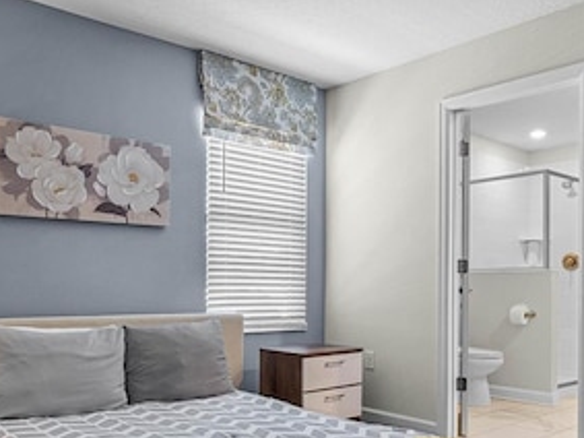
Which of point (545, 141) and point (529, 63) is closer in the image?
point (529, 63)

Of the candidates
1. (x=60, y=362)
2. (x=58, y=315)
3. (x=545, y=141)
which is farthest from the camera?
(x=545, y=141)

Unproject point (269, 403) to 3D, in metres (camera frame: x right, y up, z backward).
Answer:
(-0.12, -0.94, -3.00)

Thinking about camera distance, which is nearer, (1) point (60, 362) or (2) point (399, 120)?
(1) point (60, 362)

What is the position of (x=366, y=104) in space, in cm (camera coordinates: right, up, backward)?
(53, 82, -468)

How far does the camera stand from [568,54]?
365 cm

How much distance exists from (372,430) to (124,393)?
1.21m

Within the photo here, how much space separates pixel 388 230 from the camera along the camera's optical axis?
4.44 meters

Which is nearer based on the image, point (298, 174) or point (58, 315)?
point (58, 315)

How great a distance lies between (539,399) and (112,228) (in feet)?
13.3

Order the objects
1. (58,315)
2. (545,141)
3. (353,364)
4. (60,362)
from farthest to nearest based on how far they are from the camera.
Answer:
(545,141), (353,364), (58,315), (60,362)

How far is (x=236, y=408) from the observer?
286 centimetres

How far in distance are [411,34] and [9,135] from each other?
7.98 ft

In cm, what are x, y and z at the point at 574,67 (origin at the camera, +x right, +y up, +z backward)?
(154, 81, -361)

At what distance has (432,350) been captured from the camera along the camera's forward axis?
408 cm

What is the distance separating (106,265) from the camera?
3575mm

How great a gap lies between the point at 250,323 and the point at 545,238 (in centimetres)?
333

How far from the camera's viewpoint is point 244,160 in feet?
14.4

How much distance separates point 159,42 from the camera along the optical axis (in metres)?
3.96

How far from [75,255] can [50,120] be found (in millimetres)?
756

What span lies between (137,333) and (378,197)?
2.15 meters

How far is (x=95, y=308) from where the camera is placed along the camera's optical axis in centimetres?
350

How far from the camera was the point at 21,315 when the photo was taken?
3.21 metres
